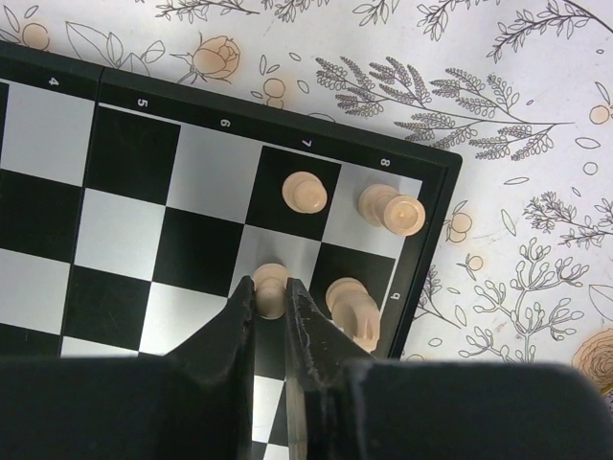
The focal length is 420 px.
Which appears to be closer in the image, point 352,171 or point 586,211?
point 352,171

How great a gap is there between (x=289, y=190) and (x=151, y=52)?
80 millimetres

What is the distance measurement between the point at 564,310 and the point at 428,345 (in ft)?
0.217

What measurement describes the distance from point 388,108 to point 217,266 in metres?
0.097

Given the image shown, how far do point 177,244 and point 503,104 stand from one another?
14.8cm

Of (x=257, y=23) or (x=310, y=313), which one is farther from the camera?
(x=257, y=23)

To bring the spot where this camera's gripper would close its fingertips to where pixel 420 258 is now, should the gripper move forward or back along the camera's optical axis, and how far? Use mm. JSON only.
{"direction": "forward", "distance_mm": 25}

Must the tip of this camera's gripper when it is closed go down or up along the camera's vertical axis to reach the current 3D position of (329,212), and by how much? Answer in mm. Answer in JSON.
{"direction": "up", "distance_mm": 27}

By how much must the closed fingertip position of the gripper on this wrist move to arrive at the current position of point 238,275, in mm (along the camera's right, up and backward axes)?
(-16, 1, -18)

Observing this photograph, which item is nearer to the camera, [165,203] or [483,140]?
[165,203]

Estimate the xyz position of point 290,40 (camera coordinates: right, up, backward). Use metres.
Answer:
(-0.007, 0.076, -0.168)

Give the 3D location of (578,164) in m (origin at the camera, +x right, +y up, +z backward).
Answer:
(0.119, 0.029, -0.190)

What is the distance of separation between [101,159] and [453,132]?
0.145 m

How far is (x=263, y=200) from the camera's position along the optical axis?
6.40 inches

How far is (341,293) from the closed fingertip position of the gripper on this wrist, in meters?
0.029

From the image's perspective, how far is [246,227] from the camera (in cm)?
16.4

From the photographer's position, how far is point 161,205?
0.520ft

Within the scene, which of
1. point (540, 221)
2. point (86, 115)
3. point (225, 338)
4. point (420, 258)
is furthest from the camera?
point (540, 221)

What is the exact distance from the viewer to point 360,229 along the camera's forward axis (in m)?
0.169

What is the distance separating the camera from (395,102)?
0.177 meters

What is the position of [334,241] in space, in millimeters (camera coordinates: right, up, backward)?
(11, -5, -168)

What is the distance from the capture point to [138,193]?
0.514 feet

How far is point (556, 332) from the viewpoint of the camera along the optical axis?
0.205m

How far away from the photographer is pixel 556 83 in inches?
7.18

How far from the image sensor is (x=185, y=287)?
16.5 cm

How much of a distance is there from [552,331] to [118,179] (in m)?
0.207

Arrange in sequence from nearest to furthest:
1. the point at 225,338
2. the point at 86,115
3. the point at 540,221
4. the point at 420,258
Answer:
the point at 225,338 → the point at 86,115 → the point at 420,258 → the point at 540,221
